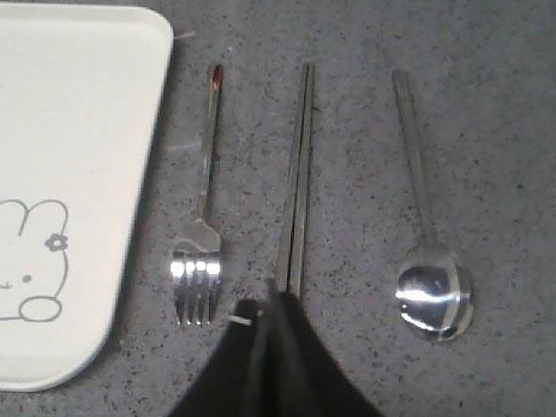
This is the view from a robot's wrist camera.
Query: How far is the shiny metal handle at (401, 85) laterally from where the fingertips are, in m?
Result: 0.086 m to the right to line up with the shiny metal handle at (401, 85).
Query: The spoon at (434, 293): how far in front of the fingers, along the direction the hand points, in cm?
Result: 15.6 cm in the pointing direction.
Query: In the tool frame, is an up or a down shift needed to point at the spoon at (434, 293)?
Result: To aim directly at the spoon at (434, 293), the end effector must shift, in its own frame, down.
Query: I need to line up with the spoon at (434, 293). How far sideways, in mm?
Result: That's 82 mm to the right.
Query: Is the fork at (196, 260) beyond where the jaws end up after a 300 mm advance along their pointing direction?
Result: nope
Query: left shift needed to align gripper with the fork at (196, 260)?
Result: yep
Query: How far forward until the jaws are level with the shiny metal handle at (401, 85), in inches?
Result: Looks like 10.9 in.
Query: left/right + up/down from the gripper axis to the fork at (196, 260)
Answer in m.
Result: To center the fork at (196, 260) on the tool axis, the gripper moves 0.036 m to the left and 0.074 m down.
